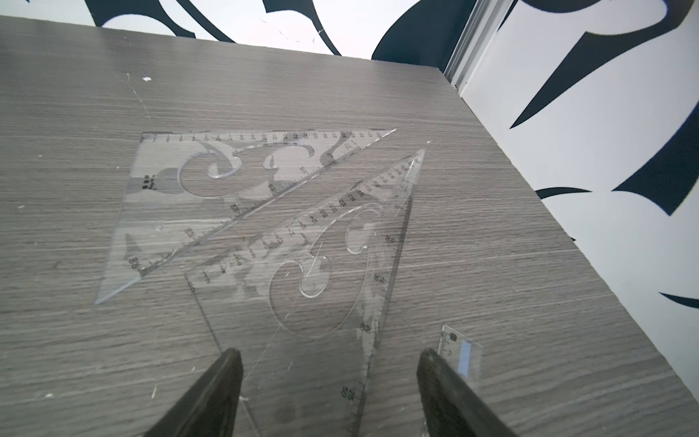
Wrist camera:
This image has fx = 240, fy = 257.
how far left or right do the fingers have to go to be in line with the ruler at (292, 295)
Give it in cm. Left 2.9 cm.
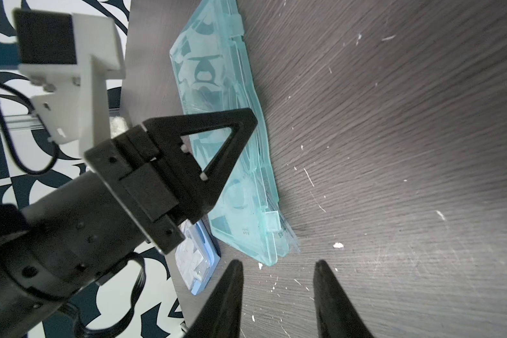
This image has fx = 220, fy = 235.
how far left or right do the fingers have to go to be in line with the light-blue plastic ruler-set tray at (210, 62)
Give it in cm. Left 8.3 cm.
